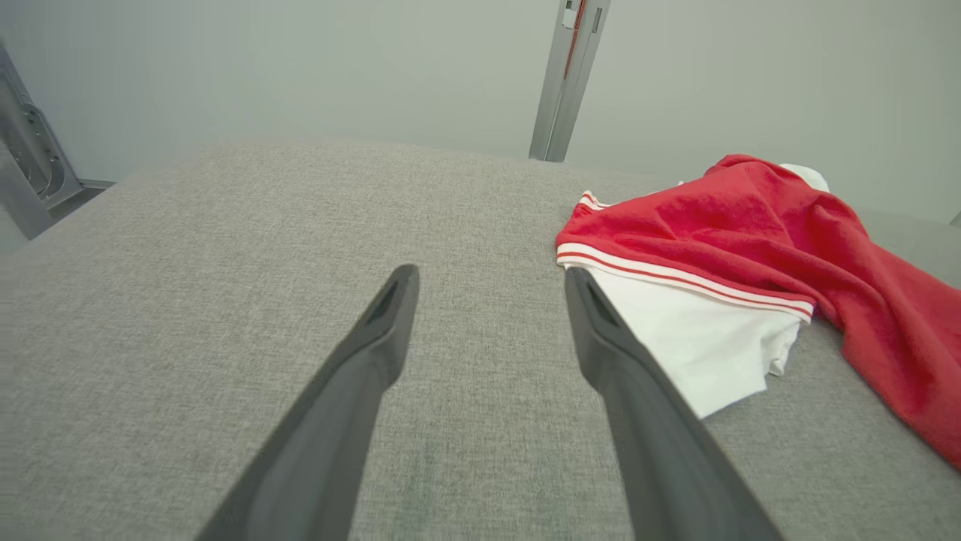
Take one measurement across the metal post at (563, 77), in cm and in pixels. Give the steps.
Real span ≈ 7.3 cm
Edge pixels: (546, 73), (587, 83)
Apparent span = sqrt((587 - 546)^2 + (83 - 73)^2) = 42 px
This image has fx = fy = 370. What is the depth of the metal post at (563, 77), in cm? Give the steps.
Distance = focal length * real span / apparent span = 370 * 7.3 / 42 = 64.3 cm
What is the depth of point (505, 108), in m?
0.658
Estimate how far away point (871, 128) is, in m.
0.662
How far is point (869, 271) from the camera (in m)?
0.224
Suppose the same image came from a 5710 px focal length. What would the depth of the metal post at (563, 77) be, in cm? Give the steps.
Distance = focal length * real span / apparent span = 5710 * 7.3 / 42 = 992.5 cm
